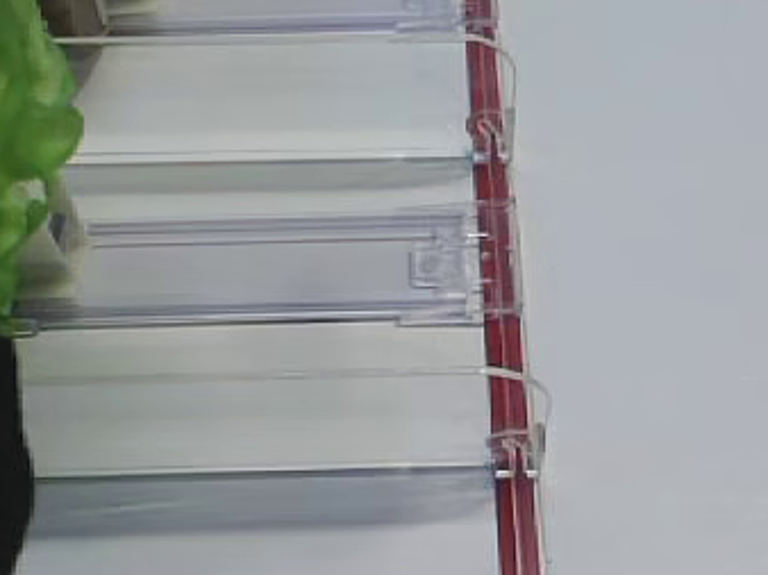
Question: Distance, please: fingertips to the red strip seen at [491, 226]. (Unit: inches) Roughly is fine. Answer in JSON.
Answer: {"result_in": 9}

